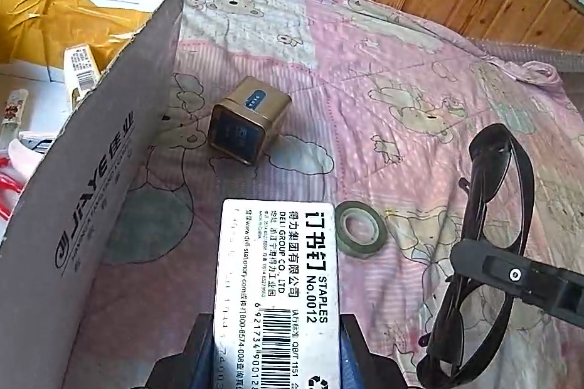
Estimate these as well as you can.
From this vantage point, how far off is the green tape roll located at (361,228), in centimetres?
30.4 centimetres
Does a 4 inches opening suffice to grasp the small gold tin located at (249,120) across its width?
yep
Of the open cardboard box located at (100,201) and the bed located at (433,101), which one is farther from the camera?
the bed
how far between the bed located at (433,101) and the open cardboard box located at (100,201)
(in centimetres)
43.6 centimetres
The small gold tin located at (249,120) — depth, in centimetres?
28.2 centimetres
